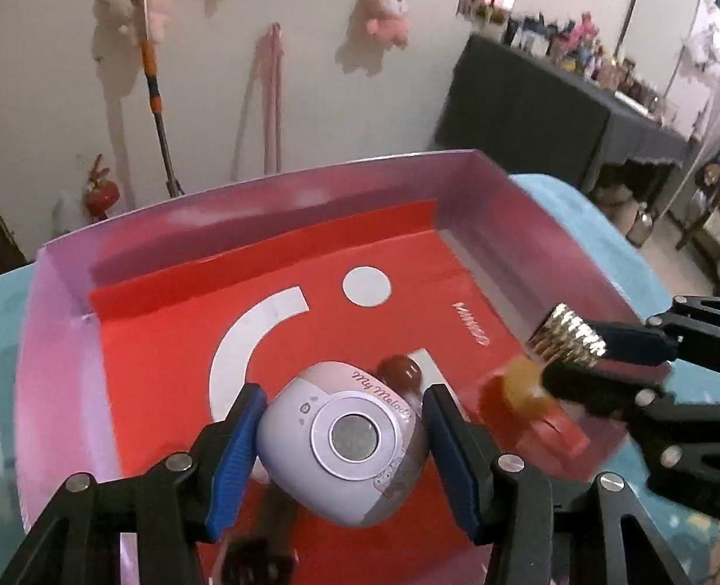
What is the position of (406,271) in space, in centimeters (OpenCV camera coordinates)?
(3.3, -1.5, 25.3)

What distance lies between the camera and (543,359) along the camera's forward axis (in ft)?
0.46

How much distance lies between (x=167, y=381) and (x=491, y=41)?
145.5cm

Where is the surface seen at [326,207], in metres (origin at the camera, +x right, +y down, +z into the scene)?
(-0.022, -0.057, 0.234)

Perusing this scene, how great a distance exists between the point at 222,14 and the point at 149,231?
0.99m

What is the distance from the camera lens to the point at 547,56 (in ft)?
3.77

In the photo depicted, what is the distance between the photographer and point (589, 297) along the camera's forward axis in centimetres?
20.6

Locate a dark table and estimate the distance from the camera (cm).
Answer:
(549, 102), 93.9 cm

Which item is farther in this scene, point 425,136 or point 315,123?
point 425,136

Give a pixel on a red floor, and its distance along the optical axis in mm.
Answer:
(161, 371), 182 mm

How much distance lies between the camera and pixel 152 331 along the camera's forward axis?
0.20 meters

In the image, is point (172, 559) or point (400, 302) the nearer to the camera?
point (172, 559)

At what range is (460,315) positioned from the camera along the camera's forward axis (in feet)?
0.78

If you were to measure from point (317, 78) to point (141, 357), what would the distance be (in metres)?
1.16

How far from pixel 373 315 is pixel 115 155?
45.14 inches

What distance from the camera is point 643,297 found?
0.959 feet

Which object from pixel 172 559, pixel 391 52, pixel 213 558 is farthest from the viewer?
pixel 391 52

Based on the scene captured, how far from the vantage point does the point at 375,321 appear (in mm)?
227

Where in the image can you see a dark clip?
[259,570]

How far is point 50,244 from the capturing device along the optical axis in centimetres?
14.5
